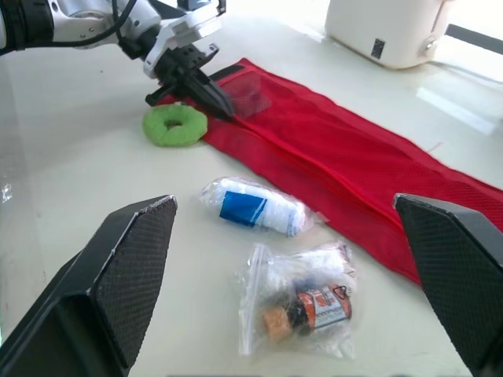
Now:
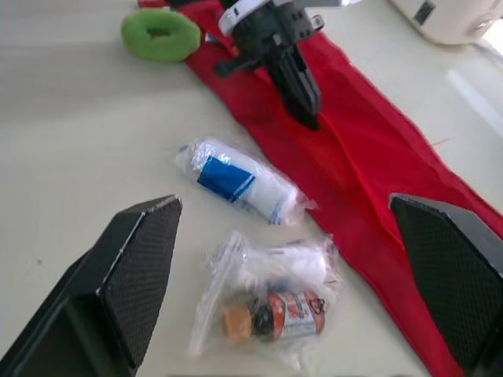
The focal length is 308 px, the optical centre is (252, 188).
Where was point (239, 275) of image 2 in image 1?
[268, 278]
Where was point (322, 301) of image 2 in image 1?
[344, 287]
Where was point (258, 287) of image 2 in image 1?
[286, 285]
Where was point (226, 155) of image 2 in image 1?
[240, 189]
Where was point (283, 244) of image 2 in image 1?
[302, 251]
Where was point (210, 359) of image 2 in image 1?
[259, 353]
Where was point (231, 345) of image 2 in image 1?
[274, 338]
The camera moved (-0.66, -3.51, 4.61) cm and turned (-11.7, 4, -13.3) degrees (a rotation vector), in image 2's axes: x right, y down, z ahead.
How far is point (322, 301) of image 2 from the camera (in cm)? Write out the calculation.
Same point in image 1: (344, 287)
Lens distortion: small
Without the rotation = (344, 287) rotated by (11.7, -4, 13.3) degrees = (301, 235)
Parallax in y = 235 - 301 = -66 px
Pixels from centre = 235 - 188 = 47 px
Depth = (focal length * move down - pixels from centre * move ahead) / parallax = (308 * (-3.51) - 47 * 4.61) / (-66) = (-1081.08 - 216.67) / (-66) = -1297.75 / (-66) = 19.7 cm
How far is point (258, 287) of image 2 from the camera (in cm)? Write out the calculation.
Same point in image 1: (286, 285)
Lens distortion: small
Without the rotation = (286, 285) rotated by (11.7, -4, 13.3) degrees = (248, 222)
Parallax in y = 222 - 287 = -65 px
Pixels from centre = 222 - 188 = 34 px
Depth = (focal length * move down - pixels from centre * move ahead) / parallax = (308 * (-3.51) - 34 * 4.61) / (-65) = (-1081.08 - 156.74) / (-65) = -1237.82 / (-65) = 19.0 cm
